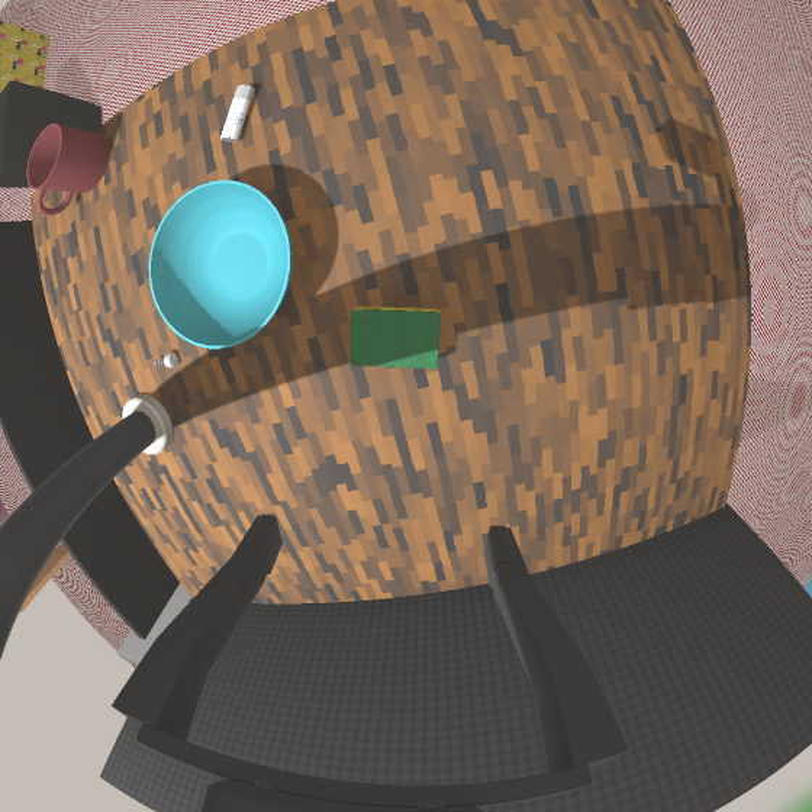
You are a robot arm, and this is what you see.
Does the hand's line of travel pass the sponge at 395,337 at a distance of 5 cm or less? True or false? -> true
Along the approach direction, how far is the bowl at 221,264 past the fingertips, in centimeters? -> 28.5
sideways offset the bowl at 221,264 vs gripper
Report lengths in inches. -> left 8.3
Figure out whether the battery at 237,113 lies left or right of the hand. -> left
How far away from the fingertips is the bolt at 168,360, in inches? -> 15.7
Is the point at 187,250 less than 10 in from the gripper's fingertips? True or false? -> false
